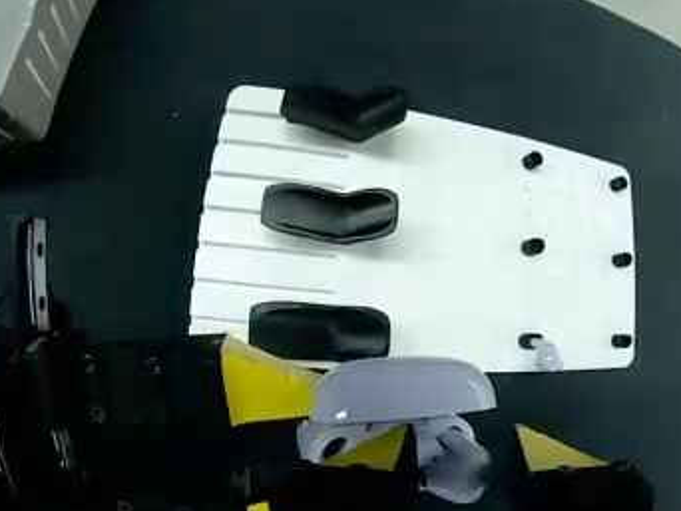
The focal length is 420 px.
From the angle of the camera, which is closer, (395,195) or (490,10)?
(395,195)

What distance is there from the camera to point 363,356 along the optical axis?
0.193 m

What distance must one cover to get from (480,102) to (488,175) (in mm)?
61

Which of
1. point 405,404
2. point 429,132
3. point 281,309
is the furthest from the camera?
point 429,132

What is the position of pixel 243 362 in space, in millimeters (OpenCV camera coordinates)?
(-25, 26, 102)

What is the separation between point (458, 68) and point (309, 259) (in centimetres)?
17.3

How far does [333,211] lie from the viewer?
0.209 metres

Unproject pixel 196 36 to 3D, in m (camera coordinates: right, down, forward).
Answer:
(-0.111, -0.149, 0.255)

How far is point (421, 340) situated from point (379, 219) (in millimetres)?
77

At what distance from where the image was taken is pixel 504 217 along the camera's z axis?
25.0 cm

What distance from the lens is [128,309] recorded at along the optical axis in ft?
0.737

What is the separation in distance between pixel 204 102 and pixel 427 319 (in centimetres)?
19.4

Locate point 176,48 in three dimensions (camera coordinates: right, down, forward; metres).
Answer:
(-0.123, -0.139, 0.253)

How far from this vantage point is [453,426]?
0.096m

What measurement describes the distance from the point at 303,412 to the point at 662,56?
48.1cm

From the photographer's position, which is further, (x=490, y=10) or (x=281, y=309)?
(x=490, y=10)

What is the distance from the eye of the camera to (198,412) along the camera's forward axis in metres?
0.100

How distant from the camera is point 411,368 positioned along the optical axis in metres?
0.094

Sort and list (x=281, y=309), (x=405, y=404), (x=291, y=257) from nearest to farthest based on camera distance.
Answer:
(x=405, y=404) → (x=281, y=309) → (x=291, y=257)

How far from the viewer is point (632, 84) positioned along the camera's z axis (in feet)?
0.982

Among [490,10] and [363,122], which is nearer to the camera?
[363,122]

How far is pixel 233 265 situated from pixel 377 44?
0.176 m

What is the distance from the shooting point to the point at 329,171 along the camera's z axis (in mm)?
241
